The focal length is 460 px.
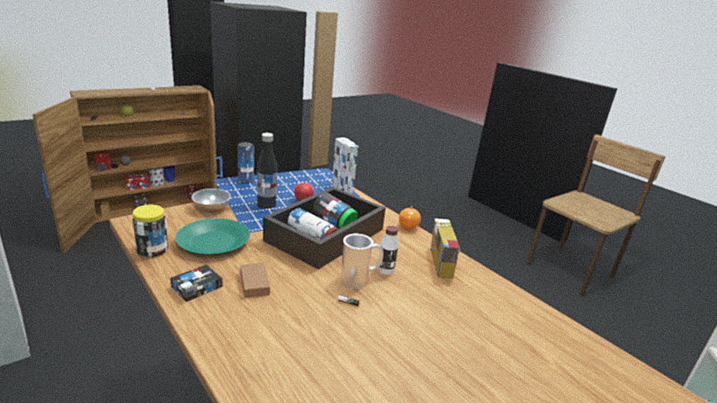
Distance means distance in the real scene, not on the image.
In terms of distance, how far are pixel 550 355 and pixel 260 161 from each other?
0.93 meters

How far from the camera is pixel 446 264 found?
3.819 feet

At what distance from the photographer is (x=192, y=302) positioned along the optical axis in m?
1.00

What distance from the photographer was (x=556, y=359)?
0.95 m

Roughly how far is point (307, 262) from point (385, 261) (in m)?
0.20

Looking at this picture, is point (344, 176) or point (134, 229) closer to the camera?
point (134, 229)

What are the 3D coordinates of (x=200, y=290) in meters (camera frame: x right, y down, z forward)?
(-0.349, 0.197, 1.019)

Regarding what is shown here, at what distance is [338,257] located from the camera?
1224mm

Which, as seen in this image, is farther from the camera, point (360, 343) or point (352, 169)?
point (352, 169)

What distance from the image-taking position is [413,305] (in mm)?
1069

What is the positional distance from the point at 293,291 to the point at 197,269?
0.23 m

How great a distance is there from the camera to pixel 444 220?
127.3 centimetres

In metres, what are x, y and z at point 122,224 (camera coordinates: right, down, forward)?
(-0.651, 0.063, 1.273)

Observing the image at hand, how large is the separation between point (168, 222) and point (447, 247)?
2.561 ft

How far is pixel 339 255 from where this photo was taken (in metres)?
1.22

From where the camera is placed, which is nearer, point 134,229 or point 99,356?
point 134,229

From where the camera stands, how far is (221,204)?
136.0 centimetres

